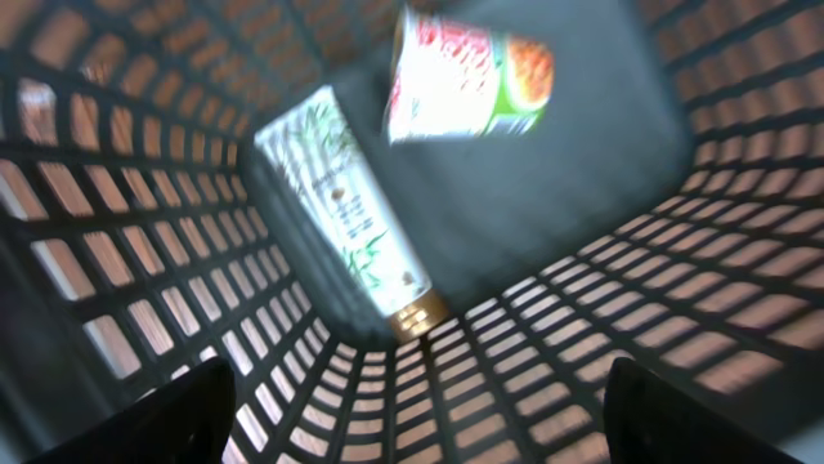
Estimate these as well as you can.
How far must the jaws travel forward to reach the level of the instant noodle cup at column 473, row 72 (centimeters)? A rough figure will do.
The instant noodle cup at column 473, row 72: 23 cm.
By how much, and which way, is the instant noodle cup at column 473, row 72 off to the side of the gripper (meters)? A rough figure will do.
It's 0.04 m to the right.
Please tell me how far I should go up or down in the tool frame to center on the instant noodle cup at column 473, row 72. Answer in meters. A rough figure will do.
It's 0.05 m up in the gripper's frame.
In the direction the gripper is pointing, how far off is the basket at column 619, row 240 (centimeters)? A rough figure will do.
Looks like 23 cm.
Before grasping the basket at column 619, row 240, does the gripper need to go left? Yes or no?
No
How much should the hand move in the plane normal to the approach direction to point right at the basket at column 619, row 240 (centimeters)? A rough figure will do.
Move 16 cm to the right and 8 cm down.
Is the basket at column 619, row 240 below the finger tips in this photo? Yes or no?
No.
